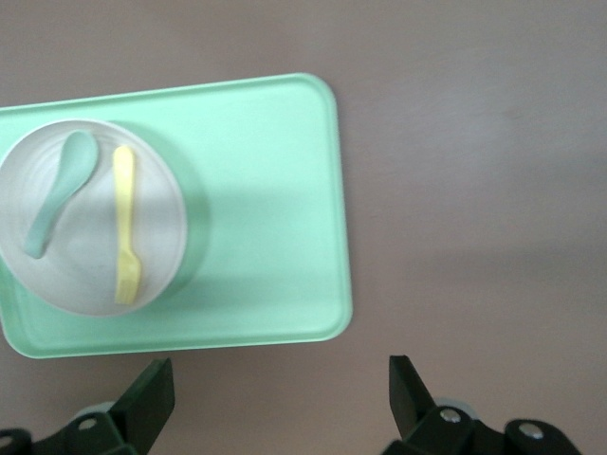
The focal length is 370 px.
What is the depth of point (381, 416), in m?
0.405
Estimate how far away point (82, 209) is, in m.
0.380
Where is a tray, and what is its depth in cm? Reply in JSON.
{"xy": [249, 147], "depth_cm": 36.3}
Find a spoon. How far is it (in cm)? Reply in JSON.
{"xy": [79, 151], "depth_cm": 35.5}
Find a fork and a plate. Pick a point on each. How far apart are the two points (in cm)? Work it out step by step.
Fork: at (129, 264), depth ~ 38.0 cm
Plate: at (72, 277), depth ~ 38.7 cm
Gap in the image plane ~ 6.6 cm
Depth gap = 38.7 - 38.0 = 0.7 cm
Straight-line distance = sqrt(gap in the image plane**2 + depth gap**2) = sqrt(6.6**2 + 0.7**2) = 6.6 cm
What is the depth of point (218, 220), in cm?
37.7
